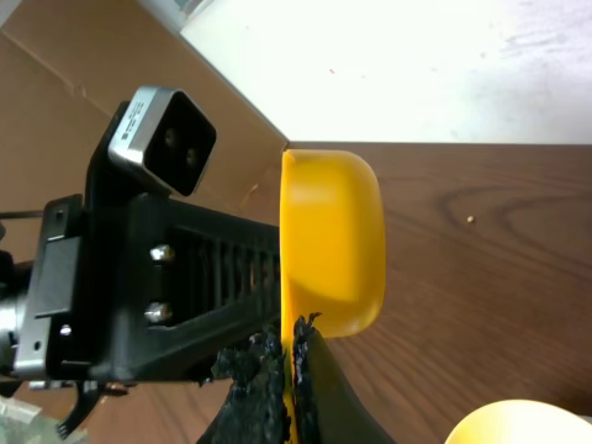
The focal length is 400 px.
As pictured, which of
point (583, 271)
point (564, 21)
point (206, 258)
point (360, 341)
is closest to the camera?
point (206, 258)

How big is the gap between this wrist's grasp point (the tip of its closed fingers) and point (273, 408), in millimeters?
31

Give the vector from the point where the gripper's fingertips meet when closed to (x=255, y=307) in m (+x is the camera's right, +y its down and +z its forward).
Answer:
(-0.008, -0.006, 0.036)

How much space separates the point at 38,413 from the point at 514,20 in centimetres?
104.7

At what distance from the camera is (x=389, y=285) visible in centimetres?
51.3

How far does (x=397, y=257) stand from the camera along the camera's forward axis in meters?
0.530

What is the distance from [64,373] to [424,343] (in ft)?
1.262

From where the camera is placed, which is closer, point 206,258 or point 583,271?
point 206,258

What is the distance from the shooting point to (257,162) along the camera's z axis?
0.955 metres

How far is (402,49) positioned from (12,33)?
66.3 centimetres

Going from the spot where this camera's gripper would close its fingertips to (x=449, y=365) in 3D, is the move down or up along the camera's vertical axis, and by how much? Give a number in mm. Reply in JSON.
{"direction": "down", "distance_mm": 108}

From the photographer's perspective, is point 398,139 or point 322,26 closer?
point 322,26

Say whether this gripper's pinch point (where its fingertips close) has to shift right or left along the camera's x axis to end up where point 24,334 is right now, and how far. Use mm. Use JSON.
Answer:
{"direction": "left", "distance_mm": 81}

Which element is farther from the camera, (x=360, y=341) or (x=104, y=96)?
(x=104, y=96)

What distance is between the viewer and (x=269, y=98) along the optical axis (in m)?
0.833

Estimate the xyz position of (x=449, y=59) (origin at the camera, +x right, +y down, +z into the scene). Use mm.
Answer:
(172, -182, 455)

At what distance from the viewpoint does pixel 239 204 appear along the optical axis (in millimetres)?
952

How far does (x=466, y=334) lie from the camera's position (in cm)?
40.9

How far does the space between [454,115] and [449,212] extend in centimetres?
12.9

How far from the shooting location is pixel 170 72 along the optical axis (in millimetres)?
814

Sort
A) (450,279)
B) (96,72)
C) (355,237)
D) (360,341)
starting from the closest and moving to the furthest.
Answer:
(355,237) < (450,279) < (360,341) < (96,72)

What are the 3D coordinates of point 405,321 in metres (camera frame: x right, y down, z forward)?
(0.125, 0.114, 0.465)

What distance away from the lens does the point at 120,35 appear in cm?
75.4

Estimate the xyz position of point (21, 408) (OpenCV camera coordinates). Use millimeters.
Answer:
(-569, 388, 797)

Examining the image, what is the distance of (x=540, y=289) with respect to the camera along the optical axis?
0.387 m

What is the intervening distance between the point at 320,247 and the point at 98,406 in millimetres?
966

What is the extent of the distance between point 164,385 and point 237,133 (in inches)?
21.62
